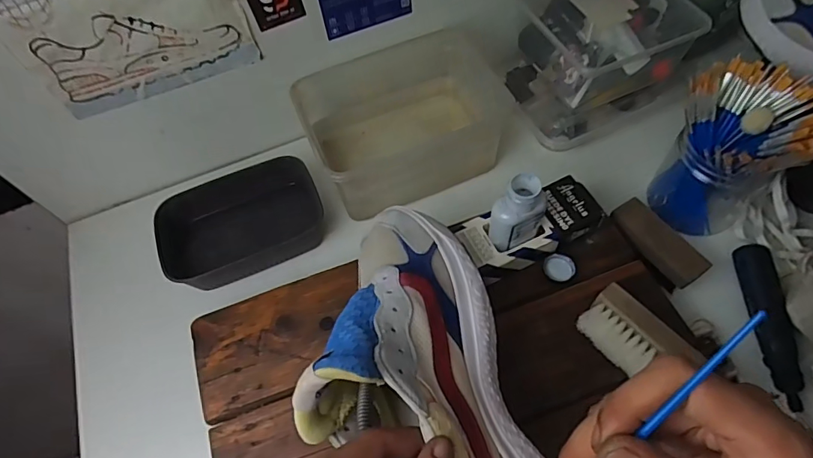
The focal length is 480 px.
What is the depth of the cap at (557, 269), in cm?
44.3
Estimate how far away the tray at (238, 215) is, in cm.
52.9
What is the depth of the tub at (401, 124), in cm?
55.3
